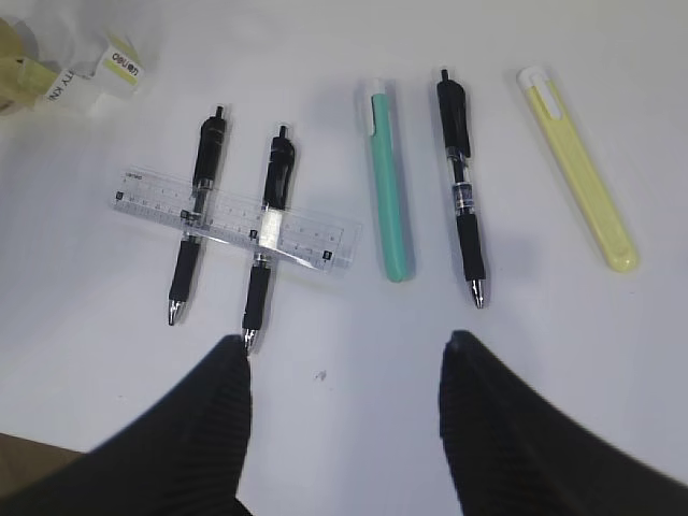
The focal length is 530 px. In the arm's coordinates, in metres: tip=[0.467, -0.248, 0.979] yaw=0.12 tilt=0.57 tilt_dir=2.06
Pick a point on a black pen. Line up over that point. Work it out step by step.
Black pen: pixel (449, 91)
Spot straight below the gripper: (410, 313)
Error right in the image: about 0.027 m
Error up in the image: about 0.133 m
Image right, in the arm's axes = (cos(yaw), sin(yaw)) = (cos(0.12), sin(0.12)) = (0.993, 0.120)
Image up, in the arm's axes = (-sin(yaw), cos(yaw)) = (-0.120, 0.993)
Move = error right * image right + error up * image up = 0.027 * (0.993, 0.120) + 0.133 * (-0.120, 0.993) = (0.011, 0.135) m
Target = tip + move = (0.467, -0.248) + (0.011, 0.135) = (0.478, -0.113) m
Distance to move = sqrt(0.011^2 + 0.135^2) = 0.135 m
Lined up to begin with (within 0.02 m)? 0.135 >= 0.02, so no
